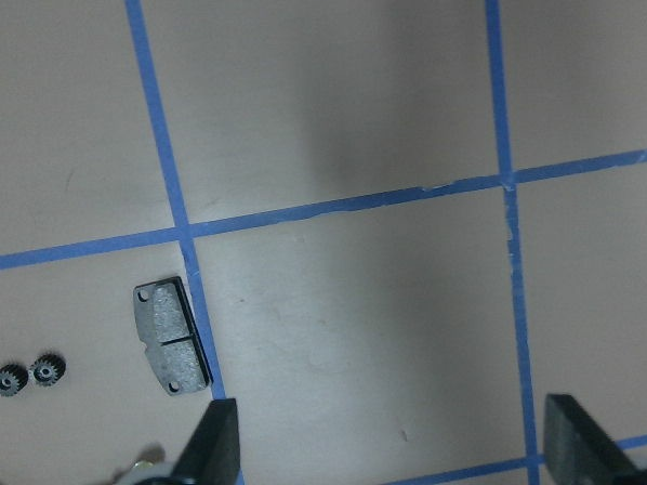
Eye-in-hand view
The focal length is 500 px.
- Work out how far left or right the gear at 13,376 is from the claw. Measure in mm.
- left 261 millimeters
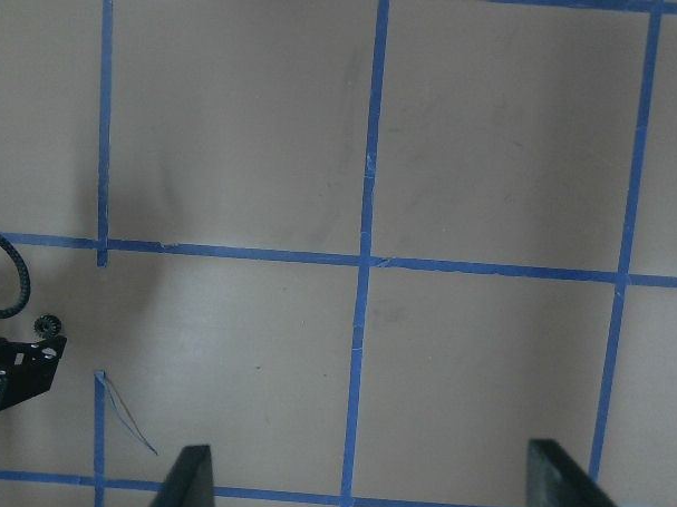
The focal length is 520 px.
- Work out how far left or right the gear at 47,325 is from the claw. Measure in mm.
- left 280 millimeters
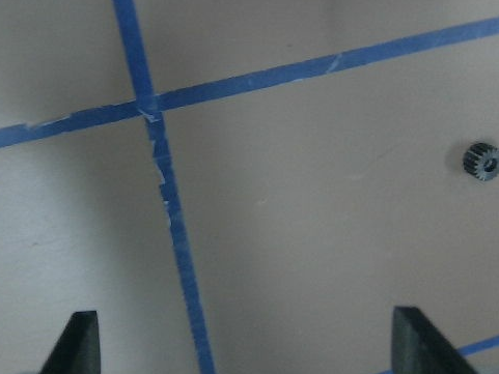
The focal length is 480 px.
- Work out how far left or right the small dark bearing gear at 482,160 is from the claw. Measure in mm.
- right 158 millimeters
